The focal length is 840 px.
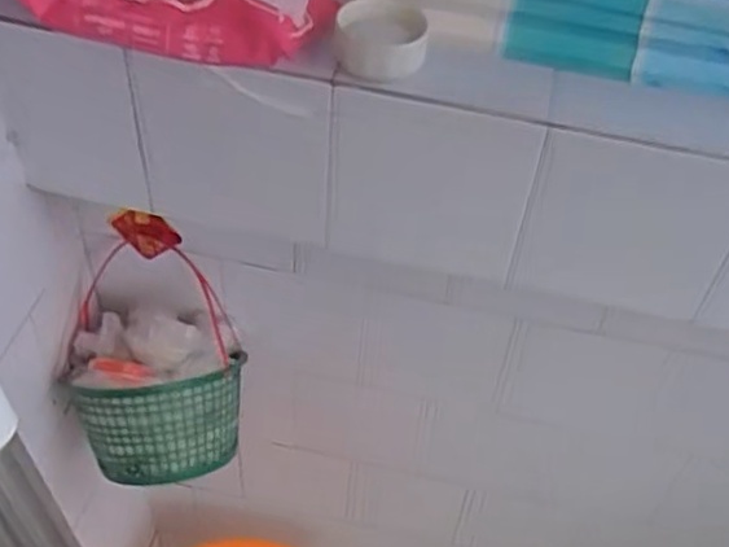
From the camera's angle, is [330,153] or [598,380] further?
[598,380]

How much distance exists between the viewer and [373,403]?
0.932 metres

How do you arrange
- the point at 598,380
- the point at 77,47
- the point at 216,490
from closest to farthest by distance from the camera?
the point at 77,47 → the point at 598,380 → the point at 216,490

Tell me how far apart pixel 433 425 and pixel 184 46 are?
1.673 feet

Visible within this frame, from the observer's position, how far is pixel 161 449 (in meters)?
0.780

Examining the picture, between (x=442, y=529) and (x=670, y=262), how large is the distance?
0.565 m

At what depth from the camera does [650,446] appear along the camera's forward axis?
0.872m

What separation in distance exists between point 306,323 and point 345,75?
34.0 centimetres

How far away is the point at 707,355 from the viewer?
2.499 feet

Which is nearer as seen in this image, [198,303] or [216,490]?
[198,303]

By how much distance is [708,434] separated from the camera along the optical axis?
0.838m

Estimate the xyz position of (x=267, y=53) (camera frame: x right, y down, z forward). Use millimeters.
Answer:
(-63, -138, 575)

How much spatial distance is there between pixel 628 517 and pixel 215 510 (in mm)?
564

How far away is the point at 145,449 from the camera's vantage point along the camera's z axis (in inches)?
30.55

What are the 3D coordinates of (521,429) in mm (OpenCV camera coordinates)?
(172, 173, 904)

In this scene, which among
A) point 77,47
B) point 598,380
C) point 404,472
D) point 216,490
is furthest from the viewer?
point 216,490

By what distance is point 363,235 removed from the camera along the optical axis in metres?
0.675

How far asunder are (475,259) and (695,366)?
268 millimetres

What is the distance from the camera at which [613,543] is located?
3.273 ft

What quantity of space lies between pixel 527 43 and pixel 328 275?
28.5cm

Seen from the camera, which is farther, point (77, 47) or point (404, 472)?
point (404, 472)

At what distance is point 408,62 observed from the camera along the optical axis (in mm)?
576

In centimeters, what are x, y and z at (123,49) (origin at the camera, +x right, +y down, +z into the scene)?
(-16.5, -14.9, 61.2)
